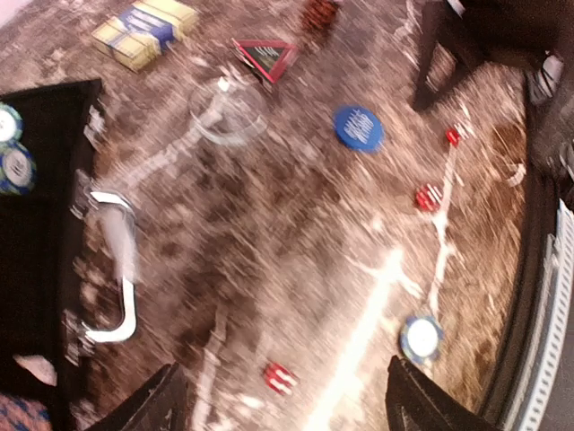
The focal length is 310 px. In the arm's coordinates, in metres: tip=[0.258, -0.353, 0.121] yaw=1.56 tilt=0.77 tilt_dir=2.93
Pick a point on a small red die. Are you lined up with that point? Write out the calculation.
Small red die: at (280, 379)
Spot straight below the gripper: (254, 349)
Error right in the image ≈ 0.016 m
Error up in the image ≈ -0.022 m
Image right, in the arm's axes = (cos(yaw), sin(yaw)) = (cos(1.56), sin(1.56)) = (0.011, 1.000)
Image up, in the arm's axes = (-sin(yaw), cos(yaw)) = (-1.000, 0.011)
Move = error right · image right + error up · image up = 0.016 · (0.011, 1.000) + (-0.022) · (-1.000, 0.011) = (0.022, 0.016) m
Goal = tip + move = (0.258, -0.353) + (0.022, 0.016) = (0.280, -0.337) m
Length of the move = √(0.022² + 0.016²) = 0.027 m
Lined up (within 0.02 m)? 0.027 ≥ 0.02, so no
